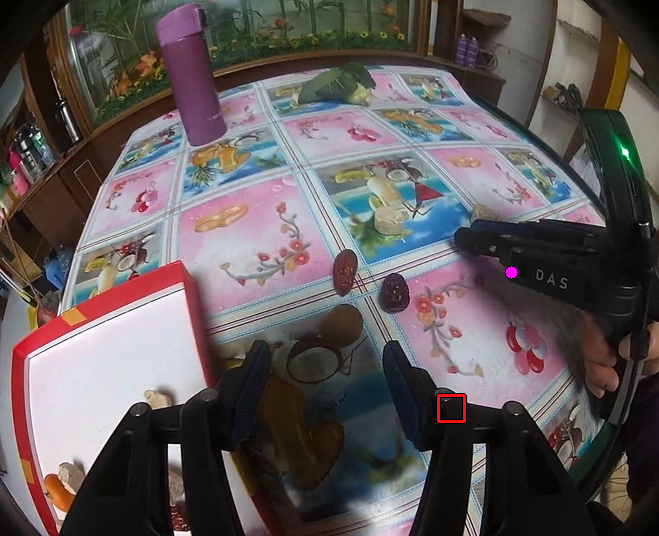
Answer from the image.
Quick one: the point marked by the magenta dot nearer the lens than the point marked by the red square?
no
